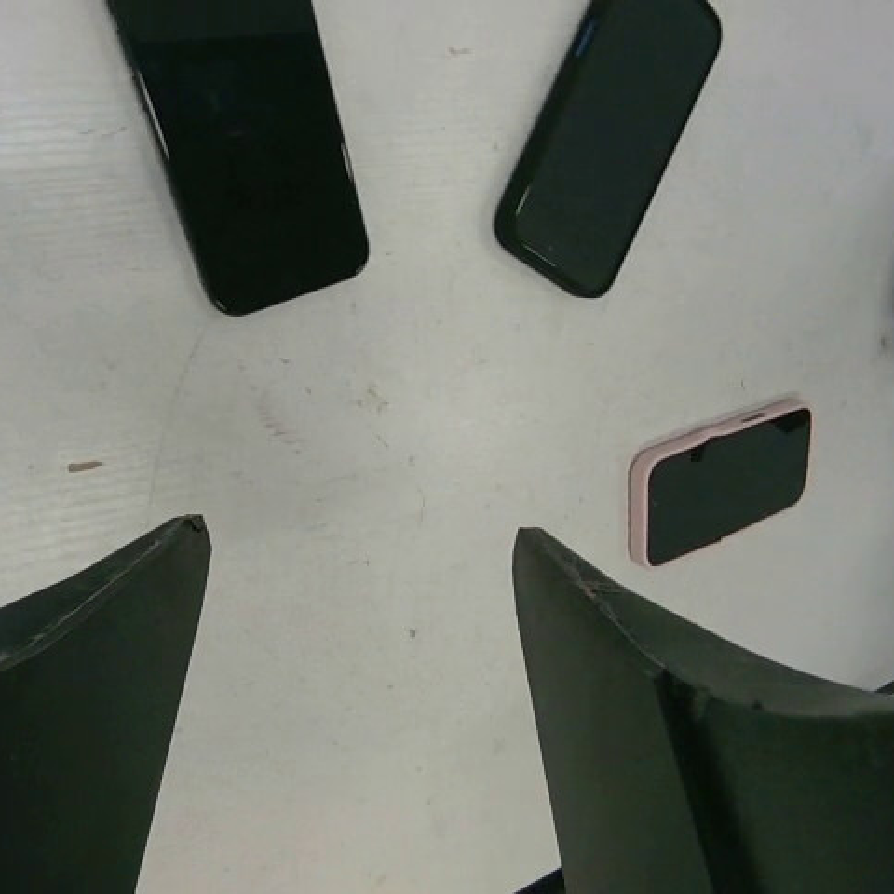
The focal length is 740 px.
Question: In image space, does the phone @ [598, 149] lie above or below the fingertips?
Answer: Above

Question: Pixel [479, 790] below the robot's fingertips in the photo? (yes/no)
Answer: Yes

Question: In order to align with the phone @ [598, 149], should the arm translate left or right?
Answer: Right

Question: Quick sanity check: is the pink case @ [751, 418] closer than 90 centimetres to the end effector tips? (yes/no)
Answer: Yes

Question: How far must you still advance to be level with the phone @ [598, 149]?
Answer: ~0.248 metres

